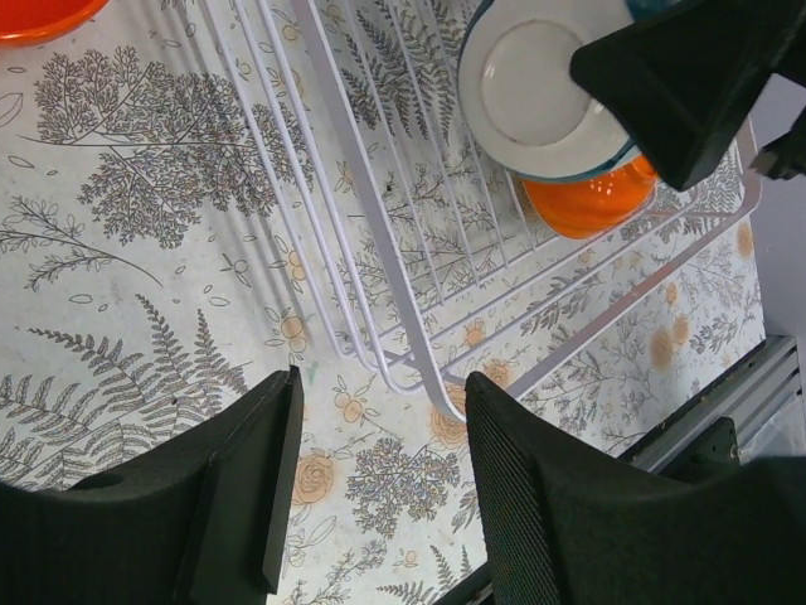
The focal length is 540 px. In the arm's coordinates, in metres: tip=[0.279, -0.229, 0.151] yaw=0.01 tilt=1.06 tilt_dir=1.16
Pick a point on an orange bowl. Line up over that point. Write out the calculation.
Orange bowl: at (5, 30)
Going straight down, the gripper lands at: (214, 357)
Error right in the image ≈ -0.087 m
Error up in the image ≈ 0.108 m
Image right, in the arm's axes = (cos(yaw), sin(yaw)) = (cos(0.01), sin(0.01)) = (1.000, 0.010)
Image up, in the arm's axes = (-sin(yaw), cos(yaw)) = (-0.010, 1.000)
Move = error right · image right + error up · image up = -0.087 · (1.000, 0.010) + 0.108 · (-0.010, 1.000) = (-0.088, 0.107) m
Target = tip + move = (0.279, -0.229) + (-0.088, 0.107) = (0.191, -0.122) m
Length of the move = √((-0.088)² + 0.107²) = 0.139 m
Lined up before moving (within 0.02 m)? 0.139 ≥ 0.02, so no
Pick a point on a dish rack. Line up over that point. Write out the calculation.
Dish rack: at (472, 201)
Going straight down, the gripper lands at: (214, 357)
Error right in the image ≈ 0.171 m
Error up in the image ≈ 0.100 m
Image right, in the arm's axes = (cos(yaw), sin(yaw)) = (cos(0.01), sin(0.01)) = (1.000, 0.010)
Image up, in the arm's axes = (-sin(yaw), cos(yaw)) = (-0.010, 1.000)
Move = error right · image right + error up · image up = 0.171 · (1.000, 0.010) + 0.100 · (-0.010, 1.000) = (0.170, 0.102) m
Target = tip + move = (0.279, -0.229) + (0.170, 0.102) = (0.449, -0.127) m
Length of the move = √(0.170² + 0.102²) = 0.198 m
Lined up before moving (within 0.02 m)? 0.198 ≥ 0.02, so no
